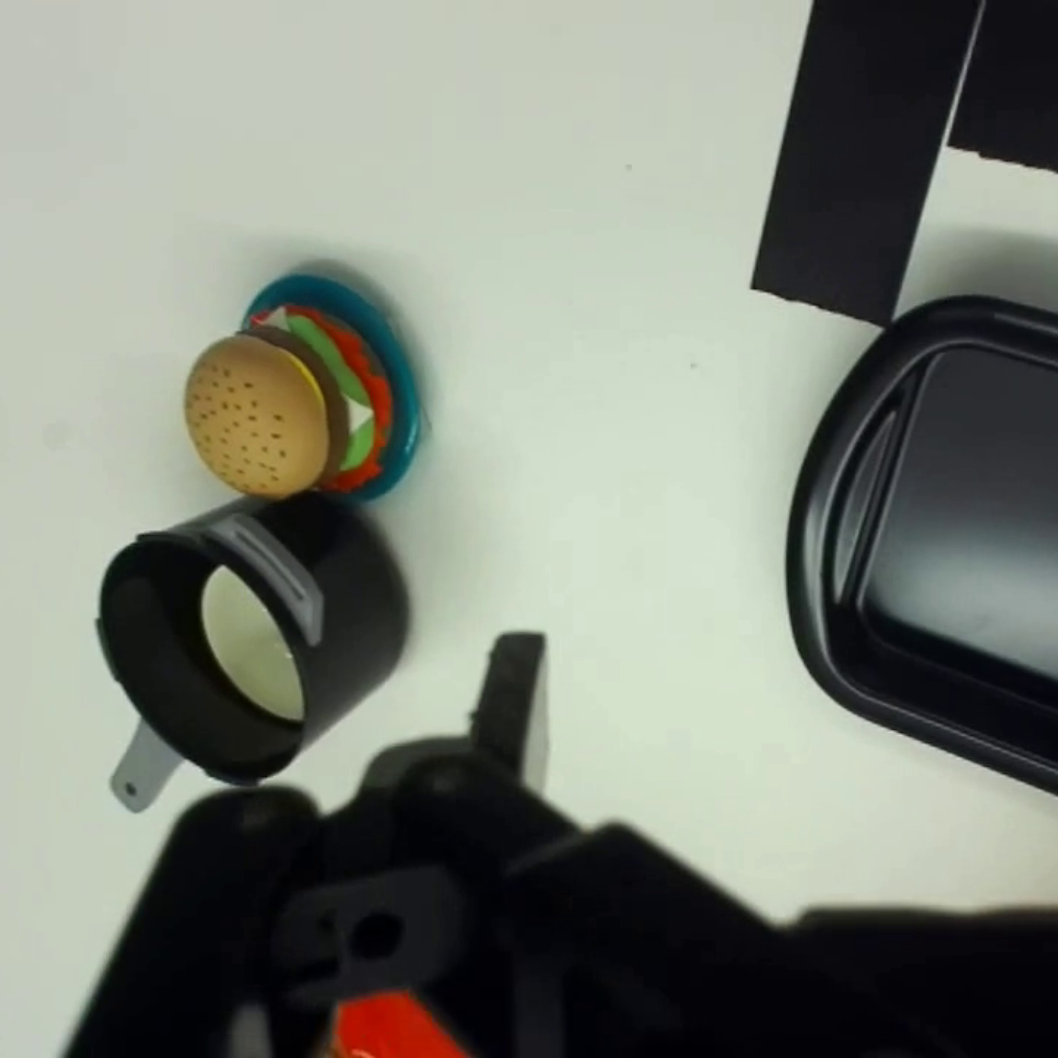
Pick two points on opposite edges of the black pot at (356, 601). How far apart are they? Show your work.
Real size ≈ 13.4 cm
Edges: (110, 672), (408, 604)
Apparent size = sqrt((408 - 110)^2 + (672 - 604)^2) = 306 px
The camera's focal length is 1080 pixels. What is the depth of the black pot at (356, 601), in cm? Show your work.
Depth = focal length * real size / apparent size = 1080 * 13.4 / 306 = 47.3 cm
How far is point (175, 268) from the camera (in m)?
0.493
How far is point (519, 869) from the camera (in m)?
0.094
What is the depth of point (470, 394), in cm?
44.6
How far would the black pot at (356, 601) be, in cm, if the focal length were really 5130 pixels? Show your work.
Depth = focal length * real size / apparent size = 5130 * 13.4 / 306 = 224.6 cm
